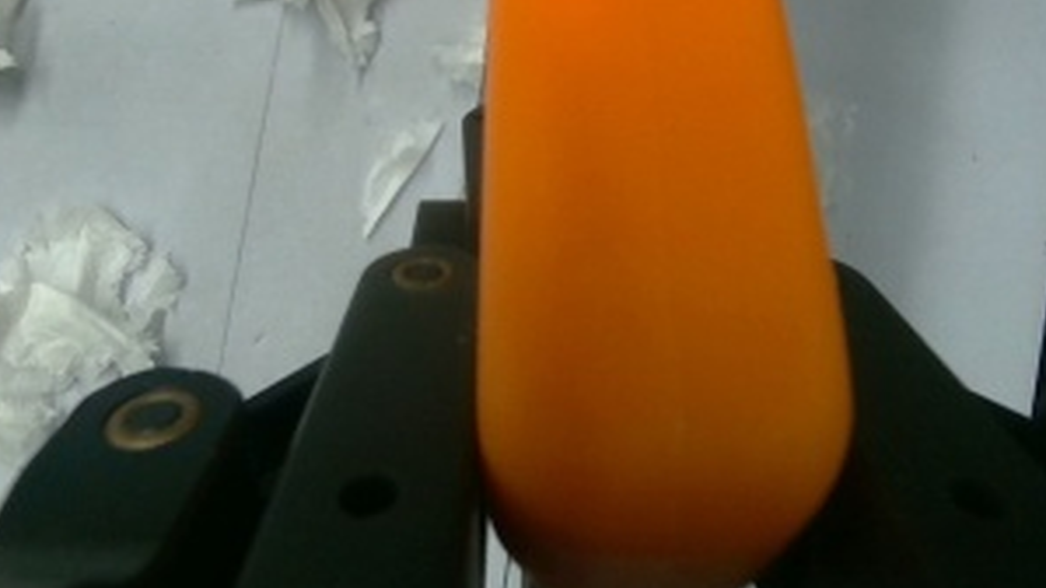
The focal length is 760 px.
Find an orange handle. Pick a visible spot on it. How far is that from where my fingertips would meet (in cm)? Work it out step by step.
Where the fingertips would meet: at (555, 201), depth ≈ 10.8 cm
Orange handle: at (666, 383), depth ≈ 6.2 cm
Forward = object depth − fingertip depth = 6.2 − 10.8 = -4.6 cm
Right of the fingertips ≈ 0.7 cm
Down from the fingertips ≈ 1.7 cm
Distance = √(forward² + right² + down²) = √((-4.6)² + 0.7² + 1.7²) = 5.0 cm
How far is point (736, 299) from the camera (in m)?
0.065
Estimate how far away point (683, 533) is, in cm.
6.1
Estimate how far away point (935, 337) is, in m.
0.189
